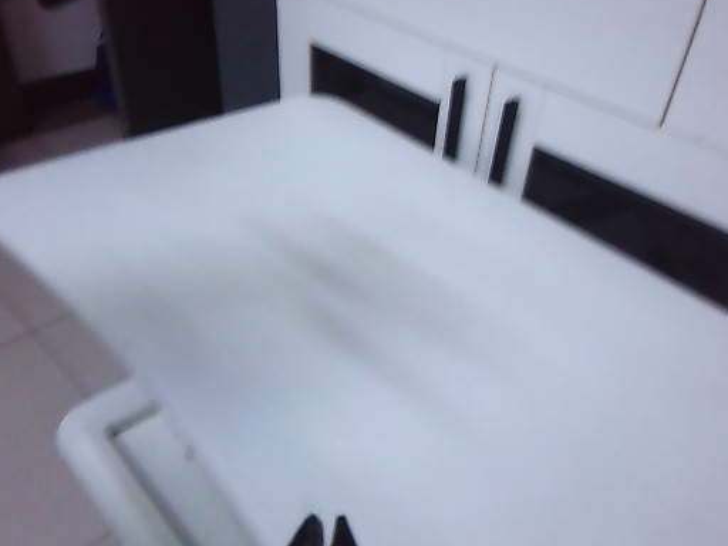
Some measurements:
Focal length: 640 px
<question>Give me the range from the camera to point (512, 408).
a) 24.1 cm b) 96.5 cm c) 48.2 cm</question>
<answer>c</answer>
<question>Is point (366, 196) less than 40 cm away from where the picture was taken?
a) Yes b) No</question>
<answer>b</answer>
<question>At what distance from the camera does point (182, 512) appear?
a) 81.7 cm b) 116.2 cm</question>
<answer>a</answer>
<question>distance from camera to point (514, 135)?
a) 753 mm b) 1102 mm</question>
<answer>a</answer>
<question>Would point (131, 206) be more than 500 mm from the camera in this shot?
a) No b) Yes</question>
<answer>b</answer>
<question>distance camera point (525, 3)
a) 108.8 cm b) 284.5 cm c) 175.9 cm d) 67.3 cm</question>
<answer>d</answer>
